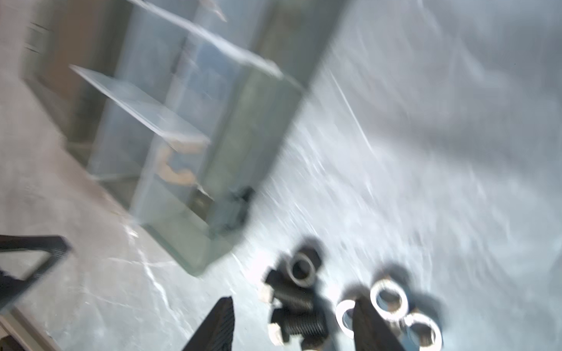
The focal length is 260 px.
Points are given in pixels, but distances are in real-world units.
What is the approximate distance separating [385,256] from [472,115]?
103 millimetres

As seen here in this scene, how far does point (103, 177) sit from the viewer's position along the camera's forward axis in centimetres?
24.0

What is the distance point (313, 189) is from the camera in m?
0.201

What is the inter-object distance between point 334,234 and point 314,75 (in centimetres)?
11.4

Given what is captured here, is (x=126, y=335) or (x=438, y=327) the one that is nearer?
(x=438, y=327)

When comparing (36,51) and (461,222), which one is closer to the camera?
(461,222)

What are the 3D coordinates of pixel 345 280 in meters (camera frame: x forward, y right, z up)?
(0.194, 0.048, -0.073)

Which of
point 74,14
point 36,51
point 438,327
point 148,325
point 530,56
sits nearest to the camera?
point 530,56

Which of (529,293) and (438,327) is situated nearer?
(529,293)

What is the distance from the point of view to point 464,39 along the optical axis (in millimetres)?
153

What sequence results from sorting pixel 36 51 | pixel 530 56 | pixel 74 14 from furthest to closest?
pixel 36 51, pixel 74 14, pixel 530 56

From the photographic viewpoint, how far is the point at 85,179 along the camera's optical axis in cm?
33.3

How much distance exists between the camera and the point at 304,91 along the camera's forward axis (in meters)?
0.195

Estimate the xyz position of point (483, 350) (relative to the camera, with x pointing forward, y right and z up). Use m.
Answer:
(0.158, 0.125, -0.100)

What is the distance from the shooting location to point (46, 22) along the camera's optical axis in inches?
13.86

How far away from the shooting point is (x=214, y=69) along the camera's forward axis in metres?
0.192

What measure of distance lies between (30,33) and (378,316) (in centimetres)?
50.8

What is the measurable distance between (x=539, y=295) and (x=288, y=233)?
159mm

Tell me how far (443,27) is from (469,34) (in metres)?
0.016

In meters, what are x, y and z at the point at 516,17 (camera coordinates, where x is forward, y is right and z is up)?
(0.141, 0.138, 0.087)

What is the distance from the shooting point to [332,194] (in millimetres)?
195

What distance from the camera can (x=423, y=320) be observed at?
16.6 centimetres

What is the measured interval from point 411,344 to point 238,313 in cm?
14.3
